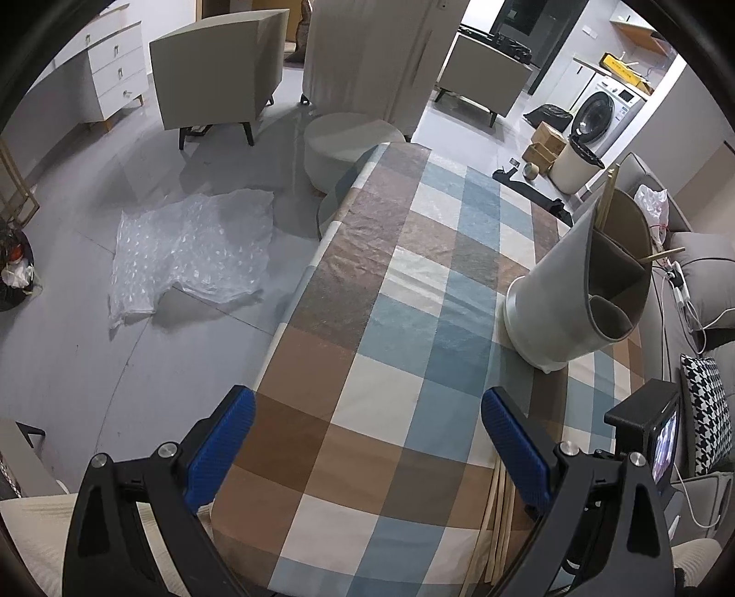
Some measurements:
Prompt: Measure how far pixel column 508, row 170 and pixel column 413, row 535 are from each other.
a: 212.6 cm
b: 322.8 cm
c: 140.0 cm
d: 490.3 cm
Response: c

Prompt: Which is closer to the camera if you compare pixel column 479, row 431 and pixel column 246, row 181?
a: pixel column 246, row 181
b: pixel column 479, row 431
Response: b

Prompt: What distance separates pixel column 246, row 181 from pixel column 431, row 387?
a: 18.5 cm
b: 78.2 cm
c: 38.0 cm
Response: b

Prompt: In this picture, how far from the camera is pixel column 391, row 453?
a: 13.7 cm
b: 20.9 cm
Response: b

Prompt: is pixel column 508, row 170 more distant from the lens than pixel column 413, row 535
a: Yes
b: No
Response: a

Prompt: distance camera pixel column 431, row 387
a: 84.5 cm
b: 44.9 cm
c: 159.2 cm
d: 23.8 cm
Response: d

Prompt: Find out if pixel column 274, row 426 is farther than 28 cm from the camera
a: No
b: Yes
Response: a

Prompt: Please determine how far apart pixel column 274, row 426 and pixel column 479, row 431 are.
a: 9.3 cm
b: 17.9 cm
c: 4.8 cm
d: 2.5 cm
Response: b

